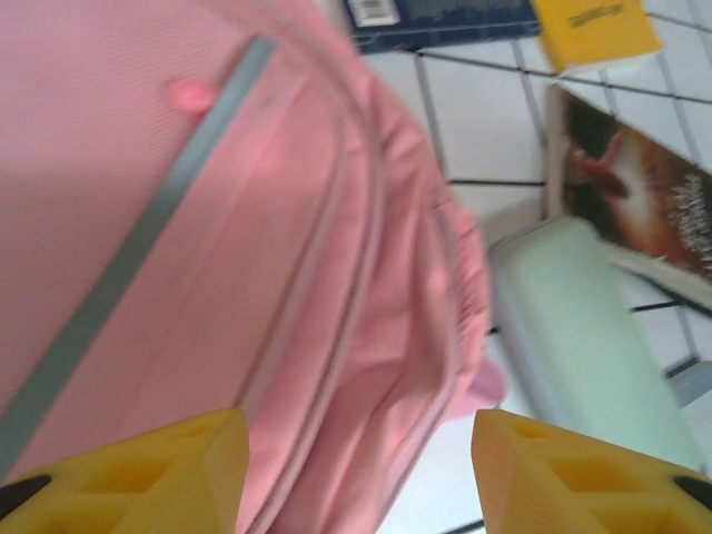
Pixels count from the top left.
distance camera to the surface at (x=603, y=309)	25cm.
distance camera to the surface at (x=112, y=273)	15cm.
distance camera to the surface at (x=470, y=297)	19cm.
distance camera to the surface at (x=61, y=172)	15cm.
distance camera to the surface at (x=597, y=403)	24cm.
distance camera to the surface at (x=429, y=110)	30cm.
